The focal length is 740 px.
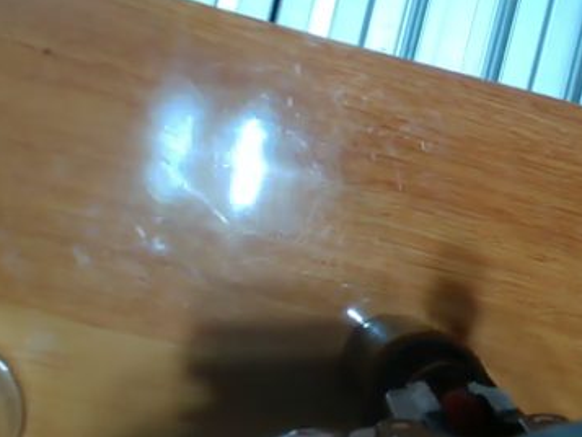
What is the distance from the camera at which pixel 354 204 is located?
0.369 metres

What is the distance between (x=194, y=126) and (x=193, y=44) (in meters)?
0.039

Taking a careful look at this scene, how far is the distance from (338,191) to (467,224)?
0.224 feet

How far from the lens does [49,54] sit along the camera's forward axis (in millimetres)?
358

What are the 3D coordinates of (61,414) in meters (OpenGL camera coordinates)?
(-0.110, -0.094, -0.356)

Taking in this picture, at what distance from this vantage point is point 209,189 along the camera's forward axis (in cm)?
36.3

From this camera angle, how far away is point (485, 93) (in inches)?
14.77

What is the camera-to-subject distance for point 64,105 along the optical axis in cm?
35.8

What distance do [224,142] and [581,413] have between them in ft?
0.757

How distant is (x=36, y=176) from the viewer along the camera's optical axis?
35.6 centimetres

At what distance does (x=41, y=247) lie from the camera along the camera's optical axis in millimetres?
356

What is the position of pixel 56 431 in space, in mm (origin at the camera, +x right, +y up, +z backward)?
(-112, -102, -356)

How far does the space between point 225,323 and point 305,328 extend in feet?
0.130

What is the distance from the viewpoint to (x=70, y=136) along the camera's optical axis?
1.174 ft

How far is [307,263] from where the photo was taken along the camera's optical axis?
1.202 ft

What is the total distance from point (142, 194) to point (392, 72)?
13.8cm

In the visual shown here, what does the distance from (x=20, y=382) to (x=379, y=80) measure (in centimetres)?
22.7

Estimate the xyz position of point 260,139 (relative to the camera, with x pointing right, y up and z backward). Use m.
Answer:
(-0.015, 0.039, -0.365)
